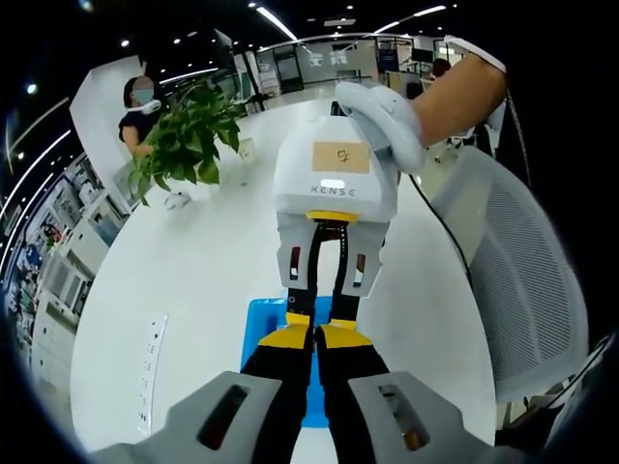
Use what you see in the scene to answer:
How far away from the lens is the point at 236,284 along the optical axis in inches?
13.81

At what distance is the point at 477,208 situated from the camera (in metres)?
0.301

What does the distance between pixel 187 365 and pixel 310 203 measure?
0.358 meters

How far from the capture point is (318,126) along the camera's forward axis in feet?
0.309

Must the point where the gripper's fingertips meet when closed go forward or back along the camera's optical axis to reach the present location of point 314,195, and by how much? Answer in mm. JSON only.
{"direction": "back", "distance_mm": 26}

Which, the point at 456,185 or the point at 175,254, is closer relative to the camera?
the point at 456,185

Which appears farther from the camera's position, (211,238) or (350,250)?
(211,238)

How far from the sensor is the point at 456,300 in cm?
25.0

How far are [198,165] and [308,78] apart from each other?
18.845 ft

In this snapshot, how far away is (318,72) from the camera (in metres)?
4.331

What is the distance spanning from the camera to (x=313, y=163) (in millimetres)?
90

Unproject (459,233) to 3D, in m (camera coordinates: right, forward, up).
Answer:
(0.303, 0.347, -0.002)

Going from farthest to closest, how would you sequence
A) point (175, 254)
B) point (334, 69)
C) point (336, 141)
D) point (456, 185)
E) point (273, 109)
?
point (334, 69) > point (273, 109) > point (175, 254) > point (456, 185) > point (336, 141)

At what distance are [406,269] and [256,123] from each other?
4.137 ft

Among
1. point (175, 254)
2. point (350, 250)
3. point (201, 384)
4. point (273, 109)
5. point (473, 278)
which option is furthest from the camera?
point (273, 109)

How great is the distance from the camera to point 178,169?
1.348 feet

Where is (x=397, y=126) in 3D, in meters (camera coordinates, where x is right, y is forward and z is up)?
(0.040, 0.084, 0.052)

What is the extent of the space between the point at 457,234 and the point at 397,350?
0.898 feet

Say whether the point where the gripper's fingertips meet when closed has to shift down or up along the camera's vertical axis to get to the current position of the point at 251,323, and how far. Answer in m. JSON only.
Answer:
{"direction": "down", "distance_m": 0.063}

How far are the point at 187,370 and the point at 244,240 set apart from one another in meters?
0.296

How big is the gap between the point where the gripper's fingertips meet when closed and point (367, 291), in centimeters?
5.5

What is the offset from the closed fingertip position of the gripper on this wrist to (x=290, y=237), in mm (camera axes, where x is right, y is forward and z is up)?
(-22, 43, 55)

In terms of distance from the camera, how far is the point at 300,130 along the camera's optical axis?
0.316ft

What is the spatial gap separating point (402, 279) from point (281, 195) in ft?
0.900

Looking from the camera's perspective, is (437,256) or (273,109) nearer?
(437,256)

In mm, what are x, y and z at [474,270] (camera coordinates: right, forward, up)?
(309, 300, -73)

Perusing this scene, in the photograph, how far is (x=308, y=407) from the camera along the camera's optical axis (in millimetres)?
191
